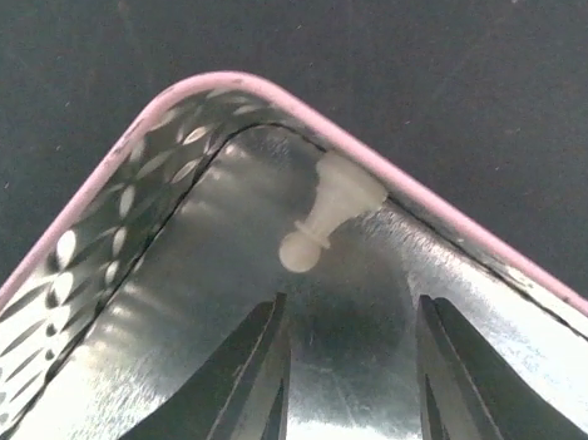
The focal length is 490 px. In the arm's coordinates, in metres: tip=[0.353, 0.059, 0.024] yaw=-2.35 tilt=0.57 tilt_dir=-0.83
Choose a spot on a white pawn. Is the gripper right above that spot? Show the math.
White pawn: at (349, 193)
Spot straight below the gripper: (352, 315)
Error right in the image ≈ -0.001 m
Error up in the image ≈ 0.026 m
Image right, in the arm's axes = (cos(yaw), sin(yaw)) = (cos(-2.35), sin(-2.35)) = (-0.703, -0.711)
Image up, in the arm's axes = (-sin(yaw), cos(yaw)) = (0.711, -0.703)
Move = error right · image right + error up · image up = -0.001 · (-0.703, -0.711) + 0.026 · (0.711, -0.703) = (0.019, -0.018) m
New position = tip + move = (0.353, 0.059) + (0.019, -0.018) = (0.372, 0.041) m
Length of the move = √(0.019² + (-0.018)²) = 0.026 m
Lined up (within 0.02 m)? 0.026 ≥ 0.02, so no
